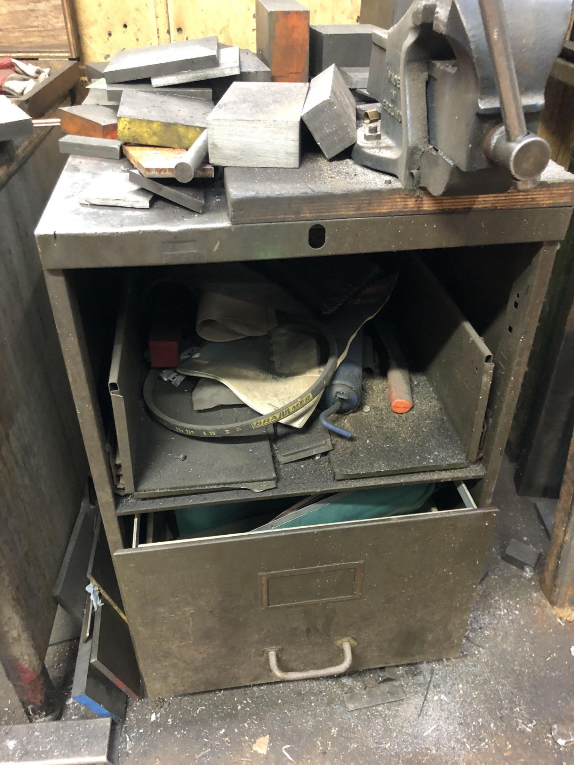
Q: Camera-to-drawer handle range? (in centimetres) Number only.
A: 100.2
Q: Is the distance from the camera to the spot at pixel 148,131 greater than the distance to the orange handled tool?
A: No
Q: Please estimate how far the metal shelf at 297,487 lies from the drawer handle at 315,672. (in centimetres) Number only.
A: 27.3
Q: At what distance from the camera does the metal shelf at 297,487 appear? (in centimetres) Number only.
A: 88.5
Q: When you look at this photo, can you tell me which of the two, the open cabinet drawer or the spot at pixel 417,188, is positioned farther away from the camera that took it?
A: open cabinet drawer
